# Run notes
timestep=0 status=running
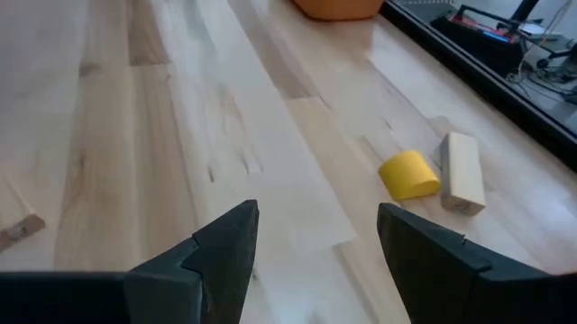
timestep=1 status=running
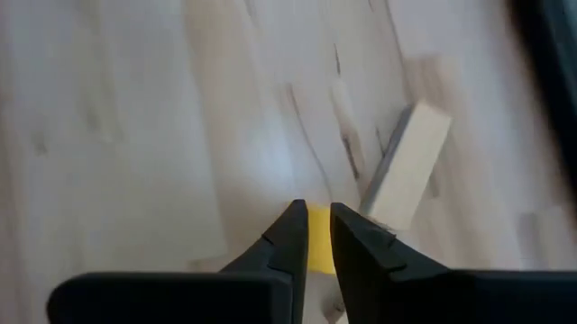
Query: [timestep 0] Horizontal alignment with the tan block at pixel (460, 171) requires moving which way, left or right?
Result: right
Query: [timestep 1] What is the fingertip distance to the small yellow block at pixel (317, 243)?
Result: 1.3 inches
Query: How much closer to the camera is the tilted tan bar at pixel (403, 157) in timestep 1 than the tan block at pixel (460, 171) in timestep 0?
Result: 2.5 inches
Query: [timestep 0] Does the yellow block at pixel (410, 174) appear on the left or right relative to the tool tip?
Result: right
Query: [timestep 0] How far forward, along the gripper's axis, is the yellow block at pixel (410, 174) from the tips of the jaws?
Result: 4.0 inches
